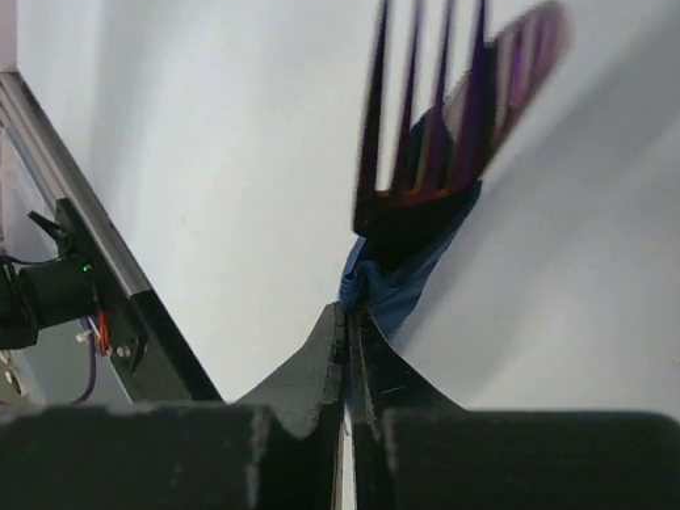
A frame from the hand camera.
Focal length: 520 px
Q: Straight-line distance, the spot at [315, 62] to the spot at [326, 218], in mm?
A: Roughly 80mm.
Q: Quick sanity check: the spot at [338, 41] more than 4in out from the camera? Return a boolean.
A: true
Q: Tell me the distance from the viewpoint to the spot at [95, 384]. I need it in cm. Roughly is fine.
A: About 63cm from the camera.
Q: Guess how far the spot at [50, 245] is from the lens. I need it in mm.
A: Somewhere near 635mm.
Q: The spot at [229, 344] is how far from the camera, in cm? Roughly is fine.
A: Around 38cm.
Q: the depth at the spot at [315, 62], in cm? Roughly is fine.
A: Roughly 26cm from the viewpoint.
